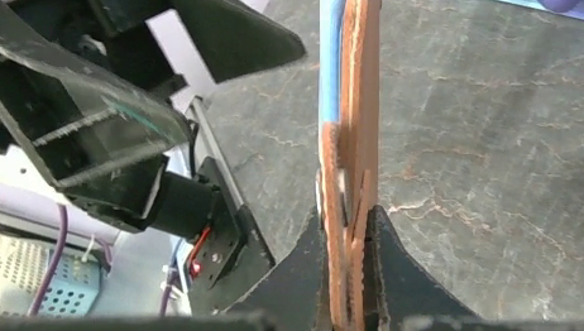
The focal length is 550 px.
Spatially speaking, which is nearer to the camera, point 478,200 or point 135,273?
point 478,200

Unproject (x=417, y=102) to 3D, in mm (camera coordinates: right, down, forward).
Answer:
(92, -45, 387)

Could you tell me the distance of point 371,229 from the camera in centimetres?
11.9

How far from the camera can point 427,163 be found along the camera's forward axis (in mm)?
353

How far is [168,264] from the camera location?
672 mm

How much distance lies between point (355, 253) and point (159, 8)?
0.252 m

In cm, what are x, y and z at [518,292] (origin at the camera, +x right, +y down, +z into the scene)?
(11.2, 6.3, 26.0)

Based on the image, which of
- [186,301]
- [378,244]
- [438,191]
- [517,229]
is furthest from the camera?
[186,301]

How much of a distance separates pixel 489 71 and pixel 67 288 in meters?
0.745

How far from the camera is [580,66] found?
0.276 meters

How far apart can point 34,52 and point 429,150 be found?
0.234 meters

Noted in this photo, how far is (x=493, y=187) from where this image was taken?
29.8 cm

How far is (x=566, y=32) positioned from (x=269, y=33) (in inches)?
6.60

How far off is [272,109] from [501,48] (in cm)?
31.2

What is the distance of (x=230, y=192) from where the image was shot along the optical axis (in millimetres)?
610

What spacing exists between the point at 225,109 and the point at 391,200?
413 millimetres

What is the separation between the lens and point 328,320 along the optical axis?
7.8cm

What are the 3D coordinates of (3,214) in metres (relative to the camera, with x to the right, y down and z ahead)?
(-0.425, 0.072, 0.867)

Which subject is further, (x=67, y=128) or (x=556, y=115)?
(x=556, y=115)

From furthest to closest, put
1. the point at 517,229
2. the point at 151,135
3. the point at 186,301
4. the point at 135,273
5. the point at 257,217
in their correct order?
the point at 135,273 > the point at 186,301 > the point at 257,217 > the point at 517,229 > the point at 151,135

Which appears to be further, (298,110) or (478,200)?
(298,110)

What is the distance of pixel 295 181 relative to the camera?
501 millimetres

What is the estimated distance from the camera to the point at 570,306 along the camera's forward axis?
23.4cm
